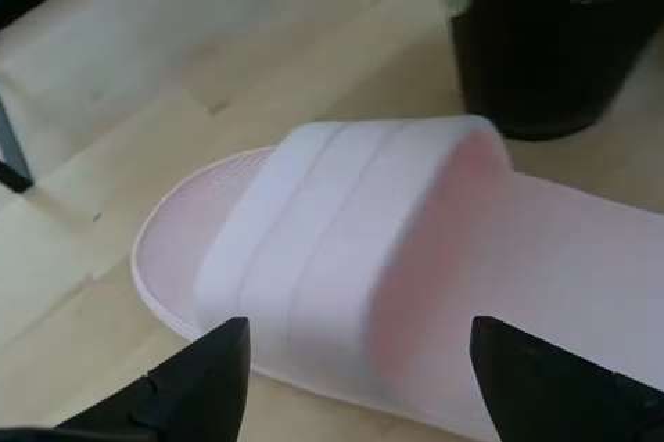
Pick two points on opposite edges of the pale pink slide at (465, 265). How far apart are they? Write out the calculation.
Actual size ~ 9.1 cm
Edge pixels: (421, 420), (501, 143)
Size in pixels = sqrt((501 - 421)**2 + (420 - 143)**2) = 288 px
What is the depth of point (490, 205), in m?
0.152
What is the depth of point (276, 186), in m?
0.149
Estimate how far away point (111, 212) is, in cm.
23.8
